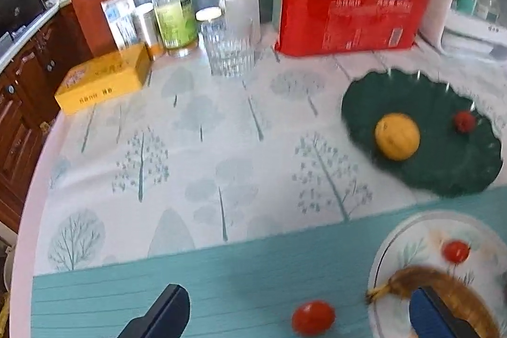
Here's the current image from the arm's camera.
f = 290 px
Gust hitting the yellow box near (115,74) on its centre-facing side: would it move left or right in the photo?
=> left
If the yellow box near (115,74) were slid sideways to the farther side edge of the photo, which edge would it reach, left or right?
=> right
